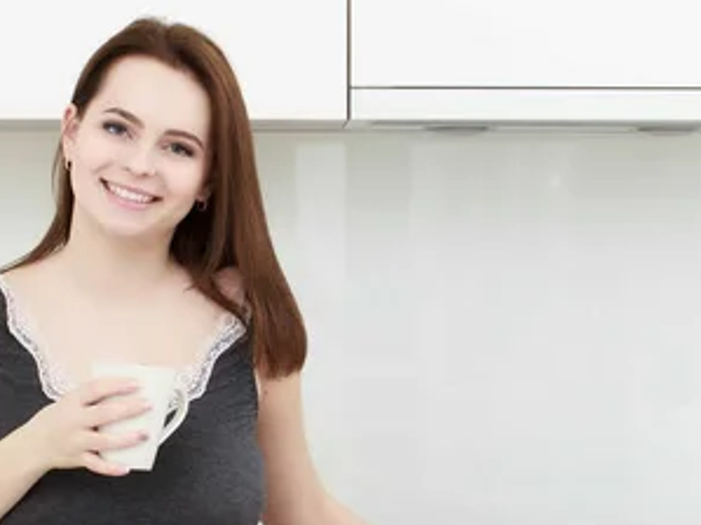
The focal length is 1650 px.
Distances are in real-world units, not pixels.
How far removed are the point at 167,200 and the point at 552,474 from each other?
968mm

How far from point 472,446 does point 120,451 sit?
1.02 metres

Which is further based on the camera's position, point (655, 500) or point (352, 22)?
point (655, 500)

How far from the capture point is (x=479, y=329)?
2337mm

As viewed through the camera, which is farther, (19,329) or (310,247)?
(310,247)

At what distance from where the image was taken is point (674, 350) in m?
2.35

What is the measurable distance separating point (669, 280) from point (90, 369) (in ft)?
3.44

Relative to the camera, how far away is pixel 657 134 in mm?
2321

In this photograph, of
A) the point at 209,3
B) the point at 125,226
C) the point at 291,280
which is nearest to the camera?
the point at 125,226

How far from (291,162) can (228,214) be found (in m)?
0.67

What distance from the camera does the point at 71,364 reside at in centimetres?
160

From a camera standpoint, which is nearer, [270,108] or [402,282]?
[270,108]

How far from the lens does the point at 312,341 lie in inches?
91.4

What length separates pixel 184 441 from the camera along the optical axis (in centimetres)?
158

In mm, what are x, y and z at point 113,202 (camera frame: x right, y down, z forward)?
(-225, -57, 1560)

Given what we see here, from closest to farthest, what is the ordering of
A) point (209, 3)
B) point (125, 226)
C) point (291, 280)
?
point (125, 226), point (209, 3), point (291, 280)

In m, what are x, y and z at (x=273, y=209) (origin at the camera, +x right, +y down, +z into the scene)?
(-0.11, -0.07, 2.31)

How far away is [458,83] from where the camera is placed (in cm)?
194

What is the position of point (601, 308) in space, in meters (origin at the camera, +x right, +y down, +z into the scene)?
(0.36, 0.07, 2.34)

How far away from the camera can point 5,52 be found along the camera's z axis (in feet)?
6.26

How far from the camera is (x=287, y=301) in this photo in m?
1.68

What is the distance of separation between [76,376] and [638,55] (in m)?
0.79

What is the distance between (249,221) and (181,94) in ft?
0.50
